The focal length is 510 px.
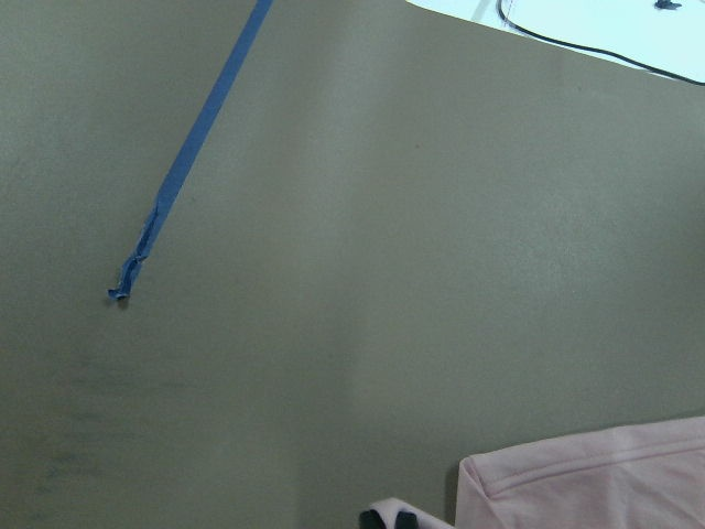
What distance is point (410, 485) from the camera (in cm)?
22.3

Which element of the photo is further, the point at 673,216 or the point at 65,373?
the point at 673,216

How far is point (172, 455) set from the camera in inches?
8.55

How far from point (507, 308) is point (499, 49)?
18.6 cm

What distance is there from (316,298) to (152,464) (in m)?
0.102

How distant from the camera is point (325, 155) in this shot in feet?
0.953

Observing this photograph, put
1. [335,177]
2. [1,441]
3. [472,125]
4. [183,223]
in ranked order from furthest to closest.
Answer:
[472,125]
[335,177]
[183,223]
[1,441]

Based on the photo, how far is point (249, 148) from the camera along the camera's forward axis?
286 mm

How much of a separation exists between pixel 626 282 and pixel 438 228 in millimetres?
106

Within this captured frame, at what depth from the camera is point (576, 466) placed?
0.769ft

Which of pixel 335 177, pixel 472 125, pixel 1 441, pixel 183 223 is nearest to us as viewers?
pixel 1 441

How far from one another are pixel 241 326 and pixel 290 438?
0.056 metres

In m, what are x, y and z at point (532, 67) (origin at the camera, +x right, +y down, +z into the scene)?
(0.119, -0.132, 0.339)

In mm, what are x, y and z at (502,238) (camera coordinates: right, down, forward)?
(82, -16, 281)

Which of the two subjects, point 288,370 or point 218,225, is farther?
point 218,225

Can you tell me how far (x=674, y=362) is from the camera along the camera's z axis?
26.3 cm

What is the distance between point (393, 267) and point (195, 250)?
101 mm

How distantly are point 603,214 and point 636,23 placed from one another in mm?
361

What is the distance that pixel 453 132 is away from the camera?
308mm

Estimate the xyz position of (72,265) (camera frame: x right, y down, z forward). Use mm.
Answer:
(-135, -1, 247)

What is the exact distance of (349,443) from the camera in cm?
22.8

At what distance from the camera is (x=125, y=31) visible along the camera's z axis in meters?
0.311

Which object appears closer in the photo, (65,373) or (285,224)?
(65,373)
